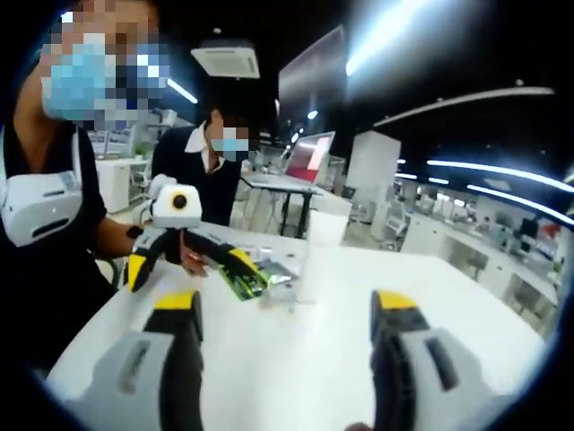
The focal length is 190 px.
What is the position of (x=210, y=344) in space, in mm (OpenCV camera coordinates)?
(-106, 182, 199)

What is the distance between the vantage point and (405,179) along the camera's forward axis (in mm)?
4958

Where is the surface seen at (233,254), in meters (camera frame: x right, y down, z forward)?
(-0.070, 0.056, 0.240)

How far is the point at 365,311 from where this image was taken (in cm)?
33.1

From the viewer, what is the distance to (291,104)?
910 mm

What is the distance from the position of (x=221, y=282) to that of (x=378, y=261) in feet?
1.762

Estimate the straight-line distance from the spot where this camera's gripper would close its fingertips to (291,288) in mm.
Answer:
230

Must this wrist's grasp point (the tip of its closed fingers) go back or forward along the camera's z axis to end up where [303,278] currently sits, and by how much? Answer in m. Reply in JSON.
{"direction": "forward", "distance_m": 0.162}

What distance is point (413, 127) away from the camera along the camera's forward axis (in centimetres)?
340.5

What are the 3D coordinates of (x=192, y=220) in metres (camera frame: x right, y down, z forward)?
(-0.143, 0.012, 0.262)

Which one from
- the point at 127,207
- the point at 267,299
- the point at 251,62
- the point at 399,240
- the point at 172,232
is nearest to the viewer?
the point at 172,232

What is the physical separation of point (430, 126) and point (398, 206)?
2.084 meters

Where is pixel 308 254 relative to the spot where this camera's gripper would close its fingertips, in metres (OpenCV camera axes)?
(0.023, 0.008, 0.153)

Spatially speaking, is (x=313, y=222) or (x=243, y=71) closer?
(x=313, y=222)

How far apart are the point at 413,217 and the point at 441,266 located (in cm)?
232.9

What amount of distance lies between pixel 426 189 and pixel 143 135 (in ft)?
28.838

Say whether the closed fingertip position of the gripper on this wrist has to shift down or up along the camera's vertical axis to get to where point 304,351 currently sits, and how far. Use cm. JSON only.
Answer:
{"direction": "down", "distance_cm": 14.8}

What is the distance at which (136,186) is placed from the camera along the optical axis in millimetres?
2567

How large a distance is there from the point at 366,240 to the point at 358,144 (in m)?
2.815

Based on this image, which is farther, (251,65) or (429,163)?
(429,163)

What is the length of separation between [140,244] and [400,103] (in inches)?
155.42

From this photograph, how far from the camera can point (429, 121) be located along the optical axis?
273.9cm

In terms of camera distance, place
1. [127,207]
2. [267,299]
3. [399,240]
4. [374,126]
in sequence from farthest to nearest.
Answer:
[374,126], [399,240], [127,207], [267,299]

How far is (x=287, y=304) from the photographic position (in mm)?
326

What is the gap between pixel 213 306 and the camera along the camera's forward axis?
0.906ft

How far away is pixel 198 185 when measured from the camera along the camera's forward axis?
64.1 centimetres
